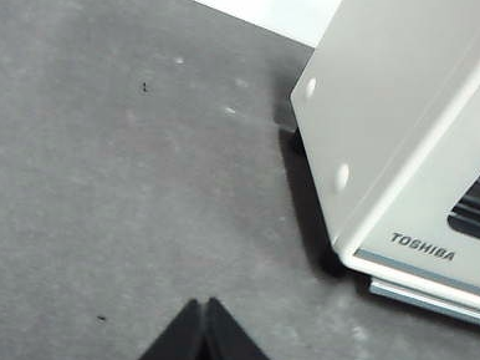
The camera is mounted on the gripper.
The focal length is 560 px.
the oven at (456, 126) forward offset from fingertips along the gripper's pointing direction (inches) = 6
